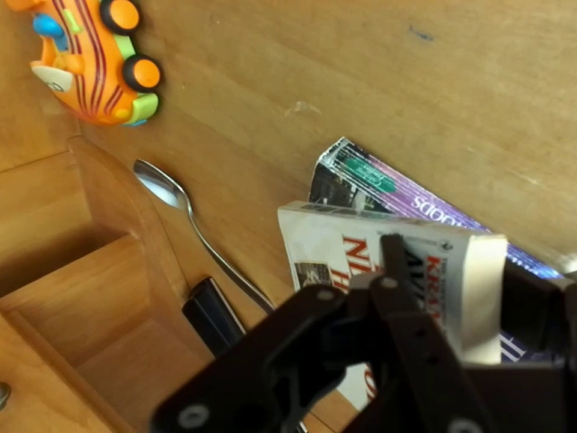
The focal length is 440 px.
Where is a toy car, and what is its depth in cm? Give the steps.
Location: (94, 61)
Edges: (31, 63), (158, 63)
Apparent size = 158 - 31 = 127 px
Real size: about 10.1 cm
Distance from the camera = focal length * real size / apparent size = 440 * 10.1 / 127 = 35.0 cm
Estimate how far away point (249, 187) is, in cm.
36.1
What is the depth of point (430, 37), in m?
0.220
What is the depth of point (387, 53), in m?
0.237
